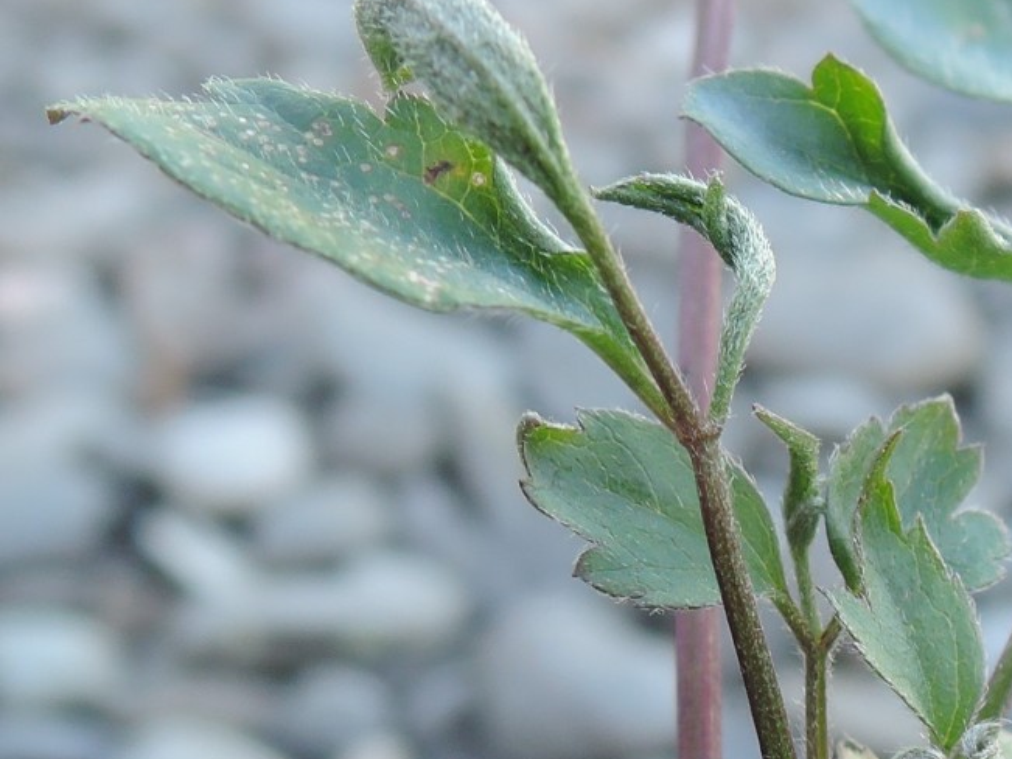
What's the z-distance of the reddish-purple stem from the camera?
Depth: 0.265 m.
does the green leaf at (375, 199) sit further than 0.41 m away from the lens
No.
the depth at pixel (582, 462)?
Roughly 0.243 m.
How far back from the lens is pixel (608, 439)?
I'd say 0.241 m.
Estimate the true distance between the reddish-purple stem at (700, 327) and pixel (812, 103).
That's roughly 0.030 m.
